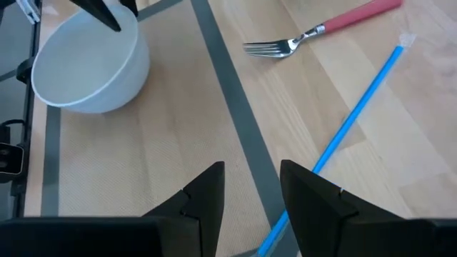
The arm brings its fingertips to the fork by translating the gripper 10.1 cm to the right, 7.2 cm up and 20.5 cm forward.
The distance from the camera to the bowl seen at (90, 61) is 34.3 cm.
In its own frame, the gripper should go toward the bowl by 21.8 cm to the left and 3.2 cm up.
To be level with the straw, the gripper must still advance 12.6 cm.
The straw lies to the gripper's right.
